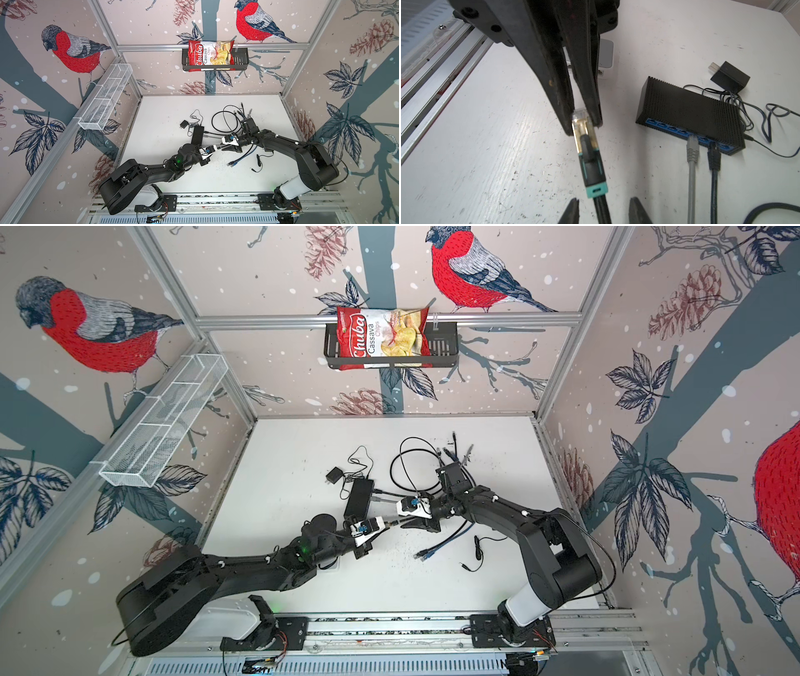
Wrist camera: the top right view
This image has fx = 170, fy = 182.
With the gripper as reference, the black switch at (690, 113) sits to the right.
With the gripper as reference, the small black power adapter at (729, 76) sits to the right.
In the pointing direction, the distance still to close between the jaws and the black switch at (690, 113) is 14.3 cm.
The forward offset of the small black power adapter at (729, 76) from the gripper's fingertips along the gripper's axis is 21.7 cm.
